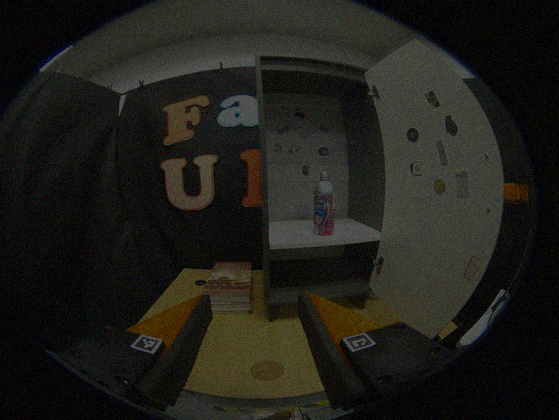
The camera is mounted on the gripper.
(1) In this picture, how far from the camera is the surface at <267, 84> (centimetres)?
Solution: 57.5 centimeters
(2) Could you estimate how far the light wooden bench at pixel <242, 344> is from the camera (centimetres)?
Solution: 43.6 centimeters
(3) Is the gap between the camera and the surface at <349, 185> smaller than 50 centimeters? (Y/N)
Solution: N
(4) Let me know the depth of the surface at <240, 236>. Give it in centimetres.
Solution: 98.6 centimeters
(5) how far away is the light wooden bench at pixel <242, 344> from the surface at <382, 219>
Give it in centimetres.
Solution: 62.6 centimeters
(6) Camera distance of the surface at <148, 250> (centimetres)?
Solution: 90.6 centimeters
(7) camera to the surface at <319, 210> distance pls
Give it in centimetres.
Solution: 53.3 centimeters
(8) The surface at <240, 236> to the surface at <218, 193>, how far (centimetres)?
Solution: 28.4 centimeters
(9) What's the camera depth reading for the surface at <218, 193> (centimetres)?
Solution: 93.8 centimeters
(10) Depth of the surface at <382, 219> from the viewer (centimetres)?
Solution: 53.5 centimeters
